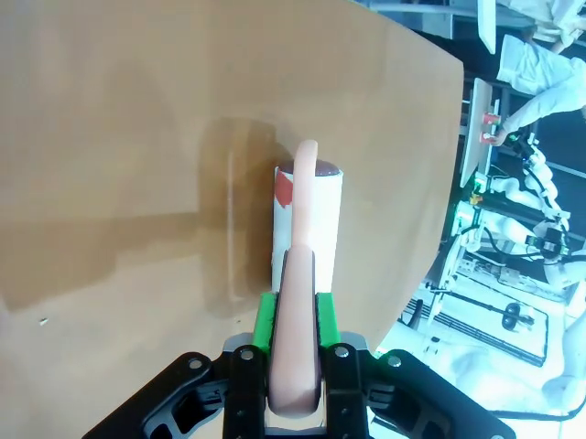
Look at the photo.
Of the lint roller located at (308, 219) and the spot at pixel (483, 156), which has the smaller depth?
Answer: lint roller located at (308, 219)
